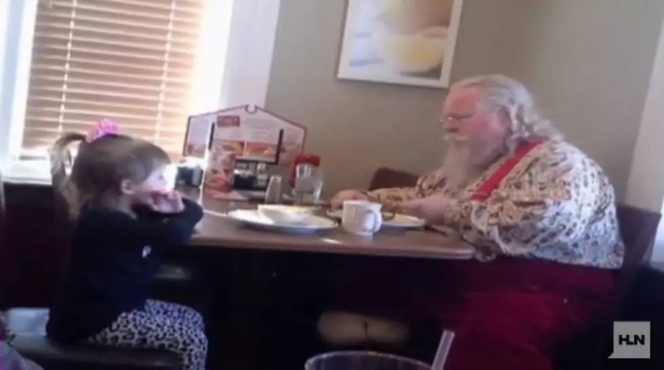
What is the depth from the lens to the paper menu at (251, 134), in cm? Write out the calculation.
Edges: (186, 127), (305, 138)
Physical size across the view ≈ 37.5 cm
Size in the image = √((305 − 186)² + (138 − 127)²) = 120 px
Focal length ≈ 930 px
Depth = focal length × physical size / size in the image = 930 × 37.5 / 120 = 290.6 cm
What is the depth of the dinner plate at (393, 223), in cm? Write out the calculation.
Edges: (328, 215), (425, 221)
Physical size across the view ≈ 27.2 cm
Size in the image = √((425 − 328)² + (221 − 215)²) = 97 px
Depth = focal length × physical size / size in the image = 930 × 27.2 / 97 = 260.8 cm
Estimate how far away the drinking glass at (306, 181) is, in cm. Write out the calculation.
Edges: (308, 163), (308, 203)
Physical size across the view ≈ 12.1 cm
Size in the image = 203 − 163 = 40 px
Depth = focal length × physical size / size in the image = 930 × 12.1 / 40 = 281.3 cm
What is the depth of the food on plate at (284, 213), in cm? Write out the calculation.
Edges: (257, 210), (311, 214)
Physical size across the view ≈ 13.9 cm
Size in the image = √((311 − 257)² + (214 − 210)²) = 54 px
Depth = focal length × physical size / size in the image = 930 × 13.9 / 54 = 239.4 cm
